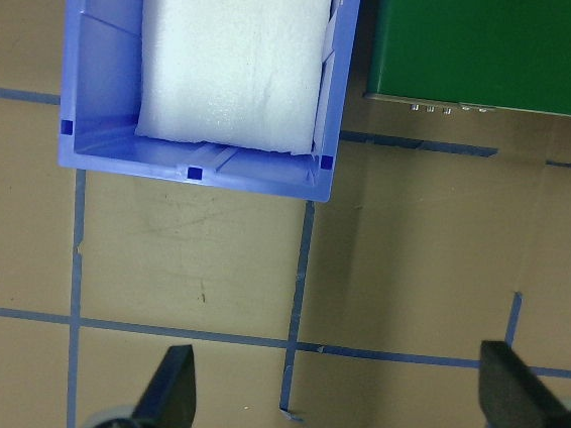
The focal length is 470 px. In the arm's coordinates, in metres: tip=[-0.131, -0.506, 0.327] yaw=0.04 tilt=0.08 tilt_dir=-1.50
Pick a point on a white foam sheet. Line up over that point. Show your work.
White foam sheet: pixel (235, 21)
Spot straight below the gripper: (308, 185)
Offset right in the picture ≈ -0.067 m
Offset up in the picture ≈ 0.157 m
Picture right, in the arm's axes = (cos(yaw), sin(yaw)) = (cos(0.04), sin(0.04)) = (0.999, 0.040)
Picture up, in the arm's axes = (-sin(yaw), cos(yaw)) = (-0.040, 0.999)
Move = offset right × picture right + offset up × picture up = -0.067 × (0.999, 0.040) + 0.157 × (-0.040, 0.999) = (-0.073, 0.154) m
Goal = tip + move = (-0.131, -0.506) + (-0.073, 0.154) = (-0.204, -0.352) m
Distance to move = √((-0.073)² + 0.154²) = 0.170 m
Lined up before the move (within 0.02 m)? 0.170 ≥ 0.02, so no
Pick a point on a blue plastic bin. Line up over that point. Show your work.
Blue plastic bin: pixel (103, 49)
Spot straight below the gripper: (308, 185)
Offset right in the picture ≈ -0.160 m
Offset up in the picture ≈ 0.126 m
Picture right, in the arm's axes = (cos(yaw), sin(yaw)) = (cos(0.04), sin(0.04)) = (0.999, 0.040)
Picture up, in the arm's axes = (-sin(yaw), cos(yaw)) = (-0.040, 0.999)
Move = offset right × picture right + offset up × picture up = -0.160 × (0.999, 0.040) + 0.126 × (-0.040, 0.999) = (-0.165, 0.119) m
Goal = tip + move = (-0.131, -0.506) + (-0.165, 0.119) = (-0.296, -0.387) m
Distance to move = √((-0.165)² + 0.119²) = 0.203 m
Lined up before the move (within 0.02 m)? 0.203 ≥ 0.02, so no
